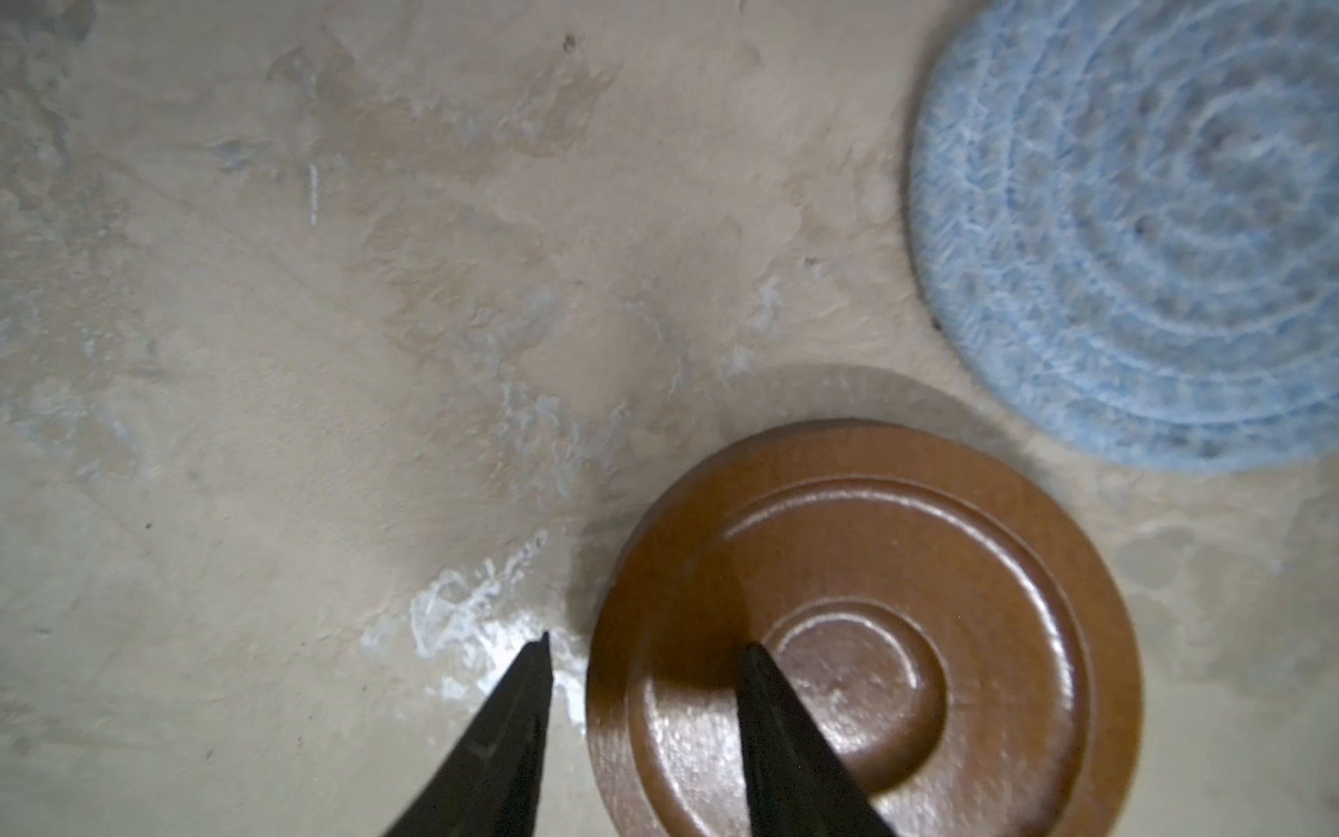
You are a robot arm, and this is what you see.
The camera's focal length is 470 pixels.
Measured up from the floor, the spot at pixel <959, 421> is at 0.0 centimetres.
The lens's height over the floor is 10.3 centimetres.
